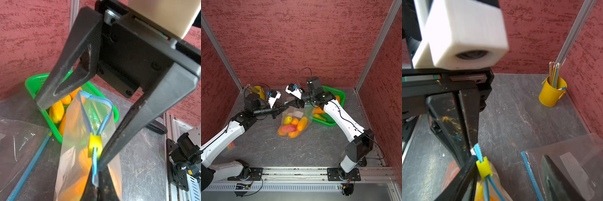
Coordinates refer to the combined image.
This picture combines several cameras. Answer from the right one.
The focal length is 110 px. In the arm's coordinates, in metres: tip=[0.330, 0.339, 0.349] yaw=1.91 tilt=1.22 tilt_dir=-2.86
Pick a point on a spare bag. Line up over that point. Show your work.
Spare bag: pixel (577, 165)
Where the gripper would land: (492, 196)
Offset right in the image ≈ 0.303 m
Offset up in the image ≈ 0.089 m
Image right, in the arm's axes = (cos(yaw), sin(yaw)) = (cos(1.91), sin(1.91)) = (-0.333, 0.943)
Image up, in the arm's axes = (-sin(yaw), cos(yaw)) = (-0.943, -0.333)
Move = offset right * image right + offset up * image up = 0.303 * (-0.333, 0.943) + 0.089 * (-0.943, -0.333) = (-0.185, 0.256) m
New position = tip + move = (0.330, 0.339) + (-0.185, 0.256) = (0.145, 0.595) m
Length of the move = sqrt((-0.185)^2 + 0.256^2) = 0.316 m
Lined up before the move (within 0.02 m)? 0.316 >= 0.02, so no
